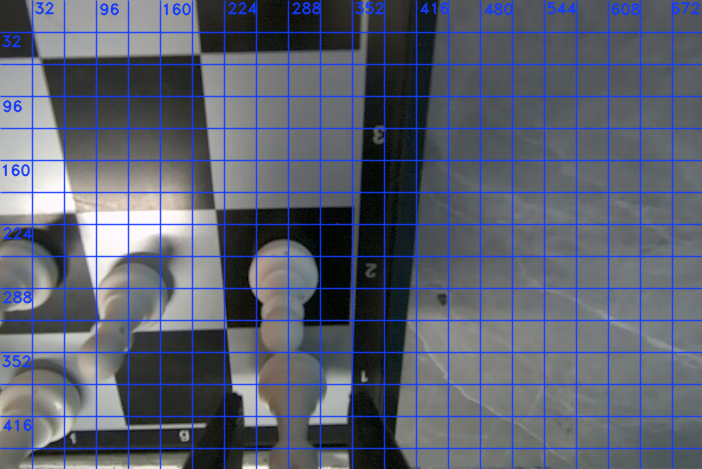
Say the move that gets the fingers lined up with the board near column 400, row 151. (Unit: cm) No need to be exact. Right by 2 cm, then up by 5 cm
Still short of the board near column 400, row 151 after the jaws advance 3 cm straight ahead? No
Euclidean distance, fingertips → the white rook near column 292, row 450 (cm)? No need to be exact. 1 cm
